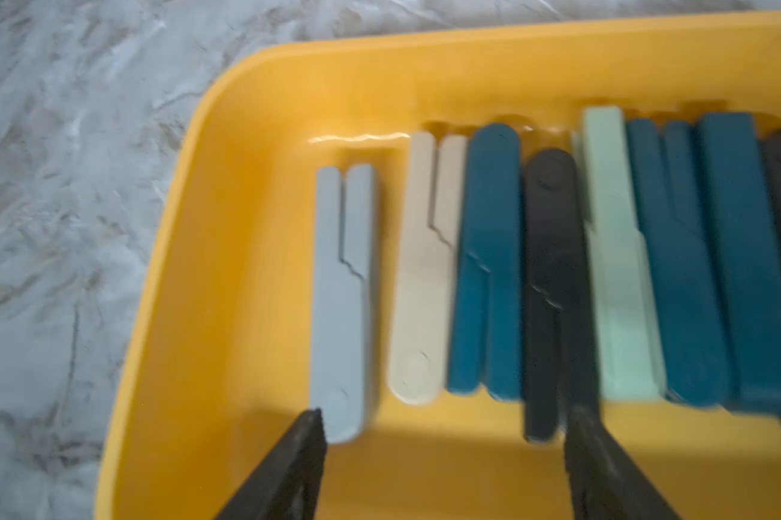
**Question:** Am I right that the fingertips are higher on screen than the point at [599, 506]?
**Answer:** Yes.

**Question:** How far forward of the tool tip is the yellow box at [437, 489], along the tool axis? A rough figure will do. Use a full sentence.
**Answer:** Measured along the approach axis, the fingertips are short of the yellow box at [437, 489] by 0.06 m.

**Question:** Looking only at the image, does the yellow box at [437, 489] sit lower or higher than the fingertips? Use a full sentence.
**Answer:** In the image, the yellow box at [437, 489] appears lower than the fingertips.

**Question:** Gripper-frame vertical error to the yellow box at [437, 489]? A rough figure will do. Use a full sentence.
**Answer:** In the gripper's frame, the vertical correction needed to align with the yellow box at [437, 489] is 0.13 m down.

